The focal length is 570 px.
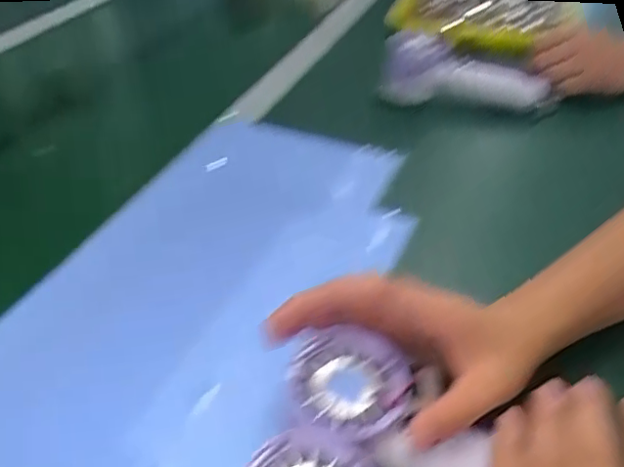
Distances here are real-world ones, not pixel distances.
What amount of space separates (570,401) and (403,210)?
42.4 cm

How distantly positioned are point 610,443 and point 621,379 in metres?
0.21

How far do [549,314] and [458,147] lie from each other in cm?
37.1

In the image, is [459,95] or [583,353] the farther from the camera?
[459,95]

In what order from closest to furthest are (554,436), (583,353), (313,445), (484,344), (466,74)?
(554,436), (313,445), (484,344), (583,353), (466,74)

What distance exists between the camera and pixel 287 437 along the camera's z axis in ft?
0.90

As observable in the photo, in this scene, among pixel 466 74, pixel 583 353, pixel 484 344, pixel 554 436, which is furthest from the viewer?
pixel 466 74

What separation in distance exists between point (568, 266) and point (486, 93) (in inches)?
14.05

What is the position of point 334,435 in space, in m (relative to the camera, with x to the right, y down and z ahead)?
(0.011, 0.100, 0.284)

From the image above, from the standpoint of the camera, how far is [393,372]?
0.31 meters

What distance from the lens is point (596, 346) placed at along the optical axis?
1.296 ft

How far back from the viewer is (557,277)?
38.1cm

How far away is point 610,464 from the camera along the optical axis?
0.20 m

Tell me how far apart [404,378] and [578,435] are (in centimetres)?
10.5

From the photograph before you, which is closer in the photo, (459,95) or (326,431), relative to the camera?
(326,431)

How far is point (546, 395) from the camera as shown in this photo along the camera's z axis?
0.820 ft

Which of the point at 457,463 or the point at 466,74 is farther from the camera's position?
the point at 466,74

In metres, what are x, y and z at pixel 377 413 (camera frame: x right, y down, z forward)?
(0.034, 0.093, 0.295)

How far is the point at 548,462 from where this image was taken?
0.22 metres

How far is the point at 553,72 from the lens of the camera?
26.00 inches

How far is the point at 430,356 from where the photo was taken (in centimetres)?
32.4

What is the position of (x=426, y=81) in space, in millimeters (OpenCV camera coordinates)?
(128, -170, 638)

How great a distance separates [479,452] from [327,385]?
8.6cm
